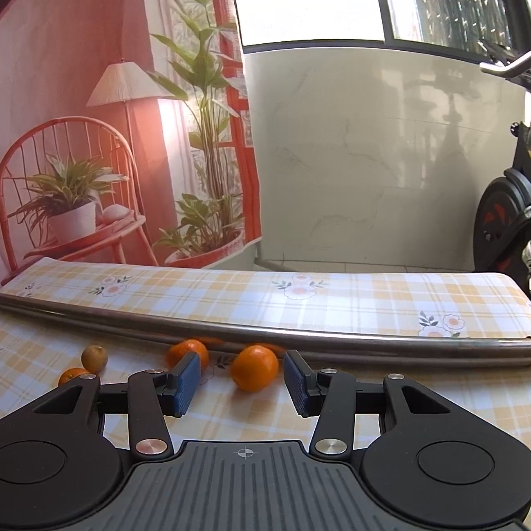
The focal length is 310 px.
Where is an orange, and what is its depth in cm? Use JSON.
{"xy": [254, 368], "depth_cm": 23.6}
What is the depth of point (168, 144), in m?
0.841
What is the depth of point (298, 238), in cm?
135.3
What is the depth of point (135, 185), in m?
0.815
